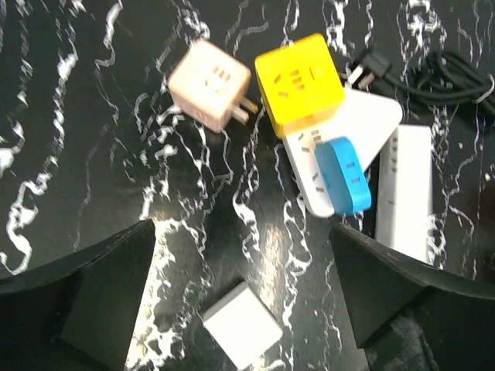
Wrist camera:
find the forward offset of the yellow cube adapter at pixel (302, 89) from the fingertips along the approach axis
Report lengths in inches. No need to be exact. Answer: 5
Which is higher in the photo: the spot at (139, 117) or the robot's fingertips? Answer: the spot at (139, 117)
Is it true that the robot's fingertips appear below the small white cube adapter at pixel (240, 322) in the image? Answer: no
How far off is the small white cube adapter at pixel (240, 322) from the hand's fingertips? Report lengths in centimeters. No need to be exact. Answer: 17
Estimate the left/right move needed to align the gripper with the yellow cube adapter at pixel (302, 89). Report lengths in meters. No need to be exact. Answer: 0.04 to the right
